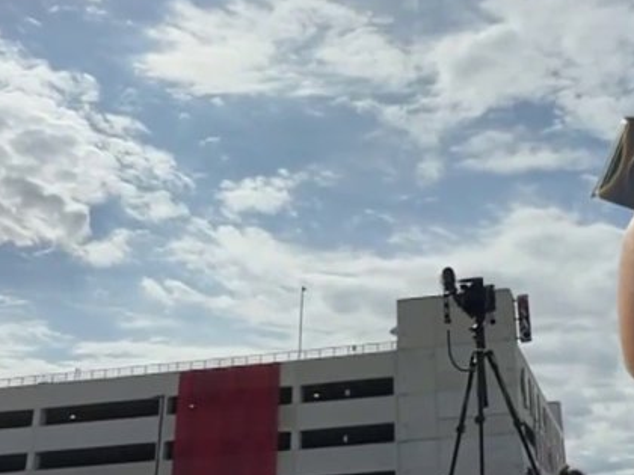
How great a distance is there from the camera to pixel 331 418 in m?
34.2

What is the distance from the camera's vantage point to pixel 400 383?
3274cm

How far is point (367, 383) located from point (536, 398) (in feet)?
74.3

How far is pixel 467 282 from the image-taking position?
369 cm

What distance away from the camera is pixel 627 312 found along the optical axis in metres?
0.66

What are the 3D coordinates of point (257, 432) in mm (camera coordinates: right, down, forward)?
(-1872, 6749, 33716)

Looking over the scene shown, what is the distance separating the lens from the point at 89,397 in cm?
3298

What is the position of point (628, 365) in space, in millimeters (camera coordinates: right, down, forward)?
(233, 96, 674)

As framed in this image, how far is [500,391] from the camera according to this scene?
4.15m

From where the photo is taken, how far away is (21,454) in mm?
33668

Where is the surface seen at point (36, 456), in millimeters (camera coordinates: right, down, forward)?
(-9081, 7303, 33900)

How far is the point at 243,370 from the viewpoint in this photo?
34.3 metres

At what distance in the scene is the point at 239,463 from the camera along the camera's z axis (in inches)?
1332

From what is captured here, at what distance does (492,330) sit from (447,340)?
28.9 inches
